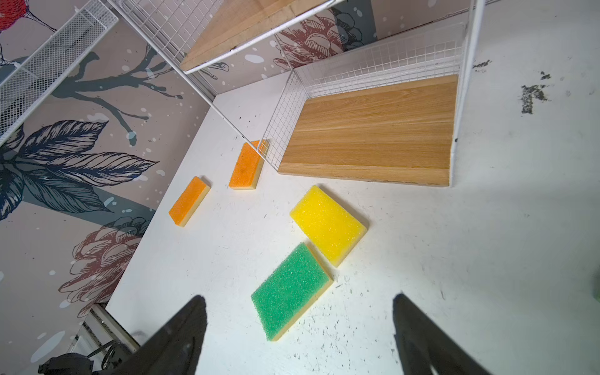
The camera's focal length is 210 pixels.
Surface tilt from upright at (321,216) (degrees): 89
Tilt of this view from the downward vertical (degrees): 41
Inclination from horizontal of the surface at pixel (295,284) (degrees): 1
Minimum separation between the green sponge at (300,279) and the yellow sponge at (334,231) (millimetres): 11
